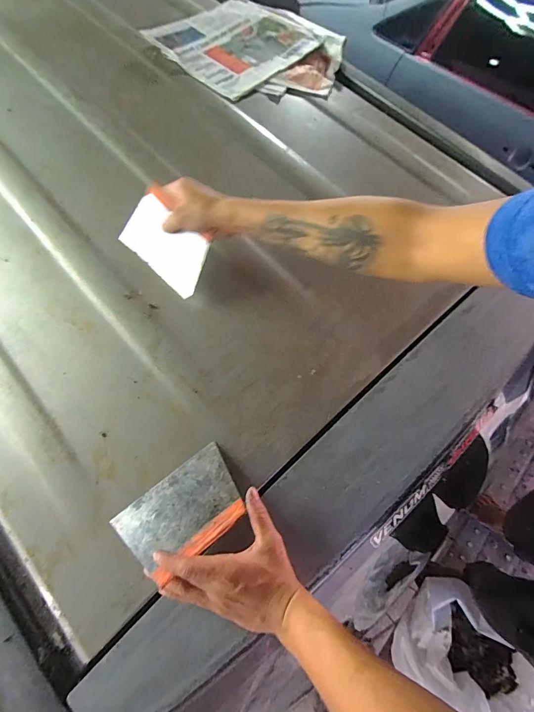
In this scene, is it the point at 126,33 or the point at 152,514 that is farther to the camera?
the point at 126,33

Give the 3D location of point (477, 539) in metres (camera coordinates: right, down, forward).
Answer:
(0.679, 0.592, 1.129)

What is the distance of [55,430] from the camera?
0.472 metres

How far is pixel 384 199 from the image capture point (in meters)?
0.367

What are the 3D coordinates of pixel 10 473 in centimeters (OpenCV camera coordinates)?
(-33.4, 15.3, 45.6)

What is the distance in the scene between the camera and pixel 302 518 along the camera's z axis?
1.414ft

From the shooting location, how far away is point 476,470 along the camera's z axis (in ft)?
3.300

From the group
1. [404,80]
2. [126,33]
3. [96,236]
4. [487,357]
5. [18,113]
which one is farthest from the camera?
[404,80]

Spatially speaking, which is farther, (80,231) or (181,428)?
(80,231)

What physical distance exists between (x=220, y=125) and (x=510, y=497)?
139.6cm

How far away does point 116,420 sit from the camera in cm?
47.7

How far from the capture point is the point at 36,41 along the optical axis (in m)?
0.775

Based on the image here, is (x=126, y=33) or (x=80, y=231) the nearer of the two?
(x=80, y=231)

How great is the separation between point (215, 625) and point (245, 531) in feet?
0.335

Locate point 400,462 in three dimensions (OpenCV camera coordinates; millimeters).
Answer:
(175, 139, 457)

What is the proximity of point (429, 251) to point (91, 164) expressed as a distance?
2.042 feet

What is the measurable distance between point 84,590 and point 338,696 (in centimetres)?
29.8

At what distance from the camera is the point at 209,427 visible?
46.5 cm

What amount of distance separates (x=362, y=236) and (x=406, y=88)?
6.792 feet

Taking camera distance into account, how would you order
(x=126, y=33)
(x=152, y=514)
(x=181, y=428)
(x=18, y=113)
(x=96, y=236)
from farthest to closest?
1. (x=126, y=33)
2. (x=18, y=113)
3. (x=96, y=236)
4. (x=181, y=428)
5. (x=152, y=514)

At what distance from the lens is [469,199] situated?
645 mm

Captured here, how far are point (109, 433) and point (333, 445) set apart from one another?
0.300 meters

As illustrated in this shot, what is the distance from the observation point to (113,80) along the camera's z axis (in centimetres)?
72.8
